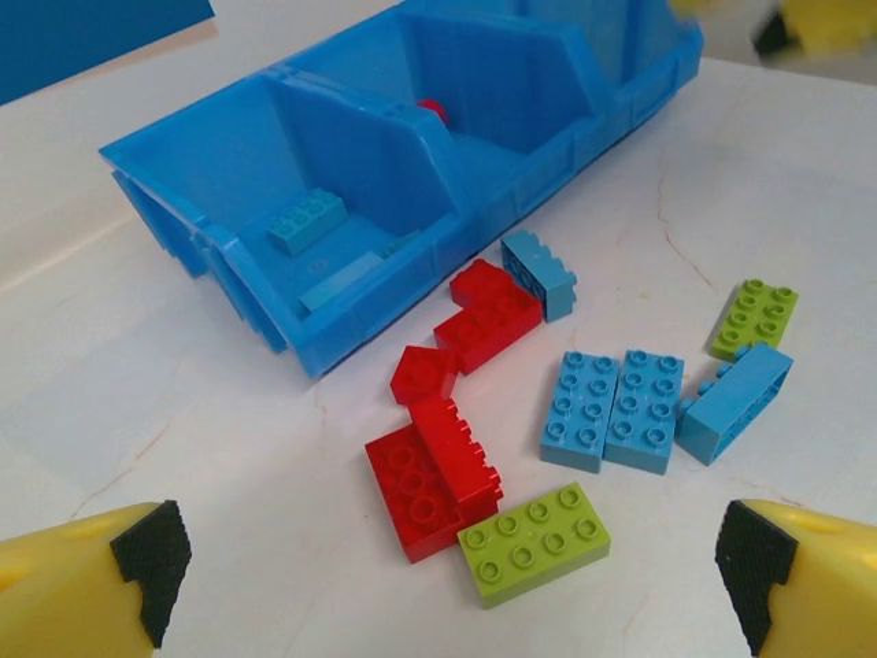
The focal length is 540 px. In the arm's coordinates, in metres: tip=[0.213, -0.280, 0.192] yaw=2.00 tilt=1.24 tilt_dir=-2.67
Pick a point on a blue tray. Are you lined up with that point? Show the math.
Blue tray: pixel (540, 82)
Going straight down, the gripper lands: below the picture
Gap right in the picture ≈ 0.070 m
Gap up in the picture ≈ 0.409 m
Picture right, in the arm's axes = (cos(yaw), sin(yaw)) = (cos(2.00), sin(2.00)) = (-0.416, 0.909)
Picture up, in the arm's axes = (-sin(yaw), cos(yaw)) = (-0.909, -0.416)
Move = gap right × picture right + gap up × picture up = 0.070 × (-0.416, 0.909) + 0.409 × (-0.909, -0.416) = (-0.401, -0.107) m
Target = tip + move = (0.213, -0.280) + (-0.401, -0.107) = (-0.188, -0.387) m
Length of the move = √((-0.401)² + (-0.107)²) = 0.415 m
Lined up (within 0.02 m)? 0.415 ≥ 0.02, so no
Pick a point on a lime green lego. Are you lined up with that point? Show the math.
Lime green lego: pixel (525, 547)
Going straight down, the gripper lands: below the picture
Gap right in the picture ≈ 0.013 m
Gap up in the picture ≈ 0.060 m
Picture right, in the arm's axes = (cos(yaw), sin(yaw)) = (cos(2.00), sin(2.00)) = (-0.416, 0.909)
Picture up, in the arm's axes = (-sin(yaw), cos(yaw)) = (-0.909, -0.416)
Move = gap right × picture right + gap up × picture up = 0.013 × (-0.416, 0.909) + 0.060 × (-0.909, -0.416) = (-0.060, -0.013) m
Target = tip + move = (0.213, -0.280) + (-0.060, -0.013) = (0.153, -0.293) m
Length of the move = √((-0.060)² + (-0.013)²) = 0.061 m
Lined up (within 0.02 m)? 0.061 ≥ 0.02, so no
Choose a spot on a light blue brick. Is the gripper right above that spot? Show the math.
Light blue brick: pixel (714, 418)
Going straight down, the gripper lands: below the picture
Gap right in the picture ≈ 0.111 m
Gap up in the picture ≈ 0.110 m
Picture right, in the arm's axes = (cos(yaw), sin(yaw)) = (cos(2.00), sin(2.00)) = (-0.416, 0.909)
Picture up, in the arm's axes = (-sin(yaw), cos(yaw)) = (-0.909, -0.416)
Move = gap right × picture right + gap up × picture up = 0.111 × (-0.416, 0.909) + 0.110 × (-0.909, -0.416) = (-0.146, 0.055) m
Target = tip + move = (0.213, -0.280) + (-0.146, 0.055) = (0.067, -0.225) m
Length of the move = √((-0.146)² + 0.055²) = 0.156 m
Lined up (within 0.02 m)? 0.156 ≥ 0.02, so no
